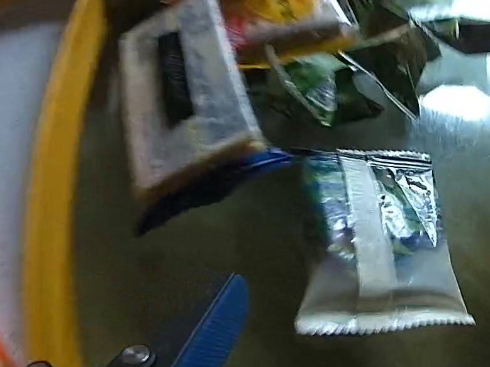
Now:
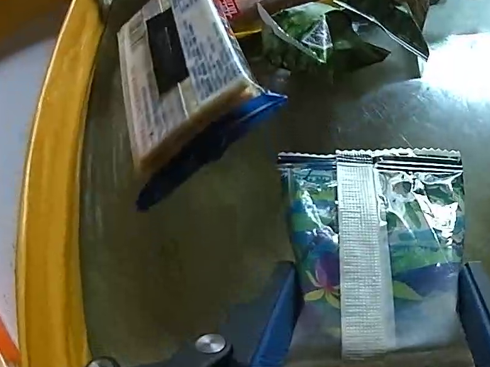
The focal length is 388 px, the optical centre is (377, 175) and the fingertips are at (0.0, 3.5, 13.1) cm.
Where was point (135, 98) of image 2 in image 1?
[140, 120]
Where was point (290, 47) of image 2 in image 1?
[295, 101]
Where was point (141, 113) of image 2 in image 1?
[145, 139]
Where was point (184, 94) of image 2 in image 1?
[190, 133]
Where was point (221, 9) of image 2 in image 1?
[230, 40]
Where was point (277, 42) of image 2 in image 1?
[283, 92]
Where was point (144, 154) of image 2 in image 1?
[146, 186]
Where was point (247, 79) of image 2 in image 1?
[253, 133]
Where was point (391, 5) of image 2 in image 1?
[392, 64]
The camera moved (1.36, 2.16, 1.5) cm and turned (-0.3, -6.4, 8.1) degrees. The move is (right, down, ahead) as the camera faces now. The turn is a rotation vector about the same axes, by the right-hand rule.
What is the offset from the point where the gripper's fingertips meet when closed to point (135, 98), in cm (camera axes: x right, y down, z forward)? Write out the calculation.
Match in image 1: (140, 120)
Lens distortion: too large to triangulate
Depth: about 13.5 cm
Right of the camera: about -10.0 cm
Down from the camera: about -3.2 cm
From the fingertips = (right, down, depth) - fingertips = (-10.0, -3.2, 13.5) - (0.0, 3.5, 13.1) = (-10.0, -6.7, 0.4) cm
Would the fingertips close on that exact spot? no
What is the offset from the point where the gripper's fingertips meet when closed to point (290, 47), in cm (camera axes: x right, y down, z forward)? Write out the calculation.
Match in image 1: (295, 101)
Lens distortion: too large to triangulate
Depth: about 14.4 cm
Right of the camera: about -3.4 cm
Down from the camera: about -5.0 cm
From the fingertips = (right, down, depth) - fingertips = (-3.4, -5.0, 14.4) - (0.0, 3.5, 13.1) = (-3.4, -8.5, 1.3) cm
Would the fingertips close on that exact spot? no
